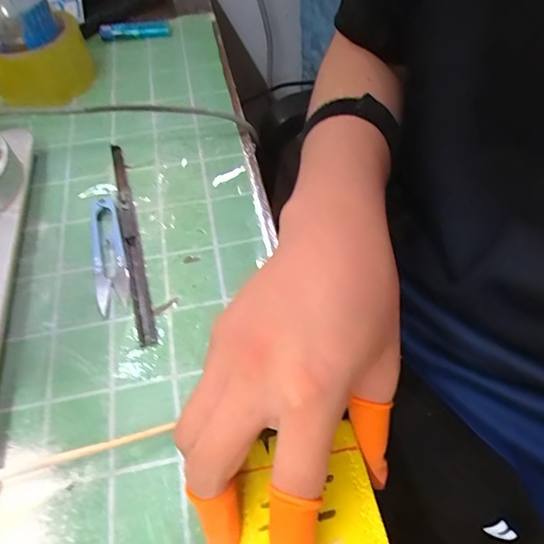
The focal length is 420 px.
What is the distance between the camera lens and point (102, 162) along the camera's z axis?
365mm

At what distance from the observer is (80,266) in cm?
31.1

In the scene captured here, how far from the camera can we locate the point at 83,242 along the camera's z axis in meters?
0.320

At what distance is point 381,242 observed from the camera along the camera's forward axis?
0.211 m

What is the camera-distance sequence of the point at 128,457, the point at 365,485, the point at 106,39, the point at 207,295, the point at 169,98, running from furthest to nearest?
the point at 106,39 > the point at 169,98 > the point at 207,295 > the point at 128,457 > the point at 365,485

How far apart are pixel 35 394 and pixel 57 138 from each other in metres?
0.231

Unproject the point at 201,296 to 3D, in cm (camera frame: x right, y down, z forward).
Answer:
(-4.9, 1.7, 29.6)

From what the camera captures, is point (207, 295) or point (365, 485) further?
point (207, 295)

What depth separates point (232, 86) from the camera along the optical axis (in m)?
0.428

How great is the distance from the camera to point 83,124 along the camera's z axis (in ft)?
1.227

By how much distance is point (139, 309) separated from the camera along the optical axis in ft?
0.948

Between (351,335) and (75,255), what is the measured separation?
229mm

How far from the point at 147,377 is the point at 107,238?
0.117 metres

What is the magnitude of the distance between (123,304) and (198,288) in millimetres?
52

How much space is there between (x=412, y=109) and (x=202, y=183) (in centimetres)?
17.2

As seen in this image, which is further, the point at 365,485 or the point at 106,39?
the point at 106,39

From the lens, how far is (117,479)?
0.233 metres

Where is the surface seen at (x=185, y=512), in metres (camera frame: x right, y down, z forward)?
(-0.045, 0.126, 0.221)

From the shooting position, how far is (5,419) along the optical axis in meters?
0.251

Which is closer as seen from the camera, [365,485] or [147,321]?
[365,485]

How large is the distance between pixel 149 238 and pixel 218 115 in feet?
0.493

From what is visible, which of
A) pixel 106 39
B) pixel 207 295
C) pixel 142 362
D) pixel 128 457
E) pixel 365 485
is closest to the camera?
pixel 365 485

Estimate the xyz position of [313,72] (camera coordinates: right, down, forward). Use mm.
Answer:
(63, -300, 636)
